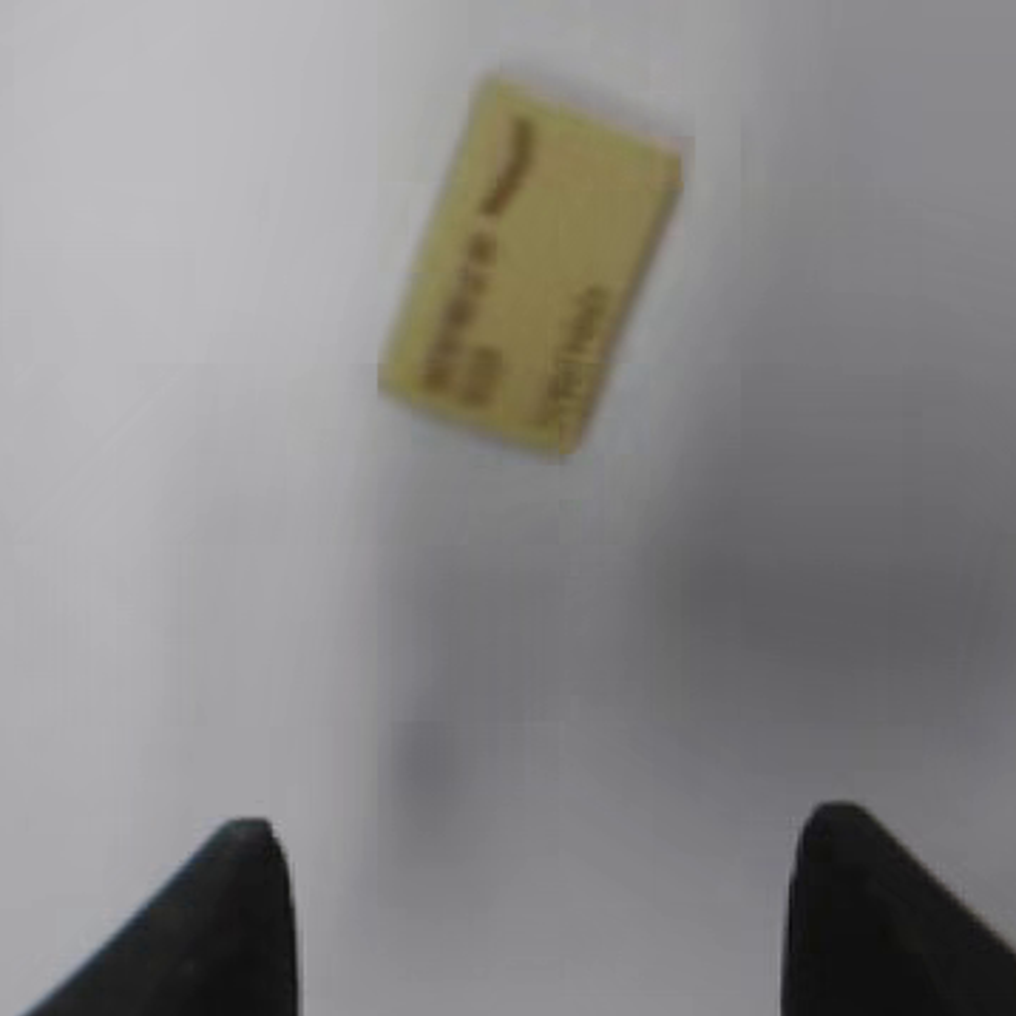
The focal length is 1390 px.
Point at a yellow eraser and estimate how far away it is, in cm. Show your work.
Position in the image: (554, 200)
Edges: (466, 423), (587, 117)
Span in the image = sqrt((587 - 466)^2 + (423 - 117)^2) = 329 px
Real span ≈ 3.1 cm
Distance from the camera = focal length * real span / span in the image = 1390 * 3.1 / 329 = 13.1 cm
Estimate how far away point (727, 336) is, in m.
0.15
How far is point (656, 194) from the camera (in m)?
0.13
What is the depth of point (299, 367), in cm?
14.9
